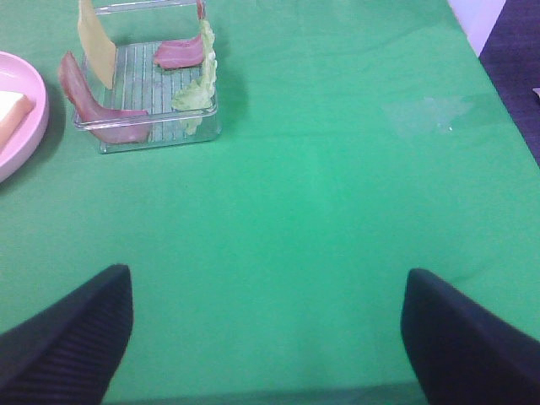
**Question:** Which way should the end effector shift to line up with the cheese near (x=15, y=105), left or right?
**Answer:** Left.

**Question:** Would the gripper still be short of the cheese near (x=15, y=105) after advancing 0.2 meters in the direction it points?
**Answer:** Yes.

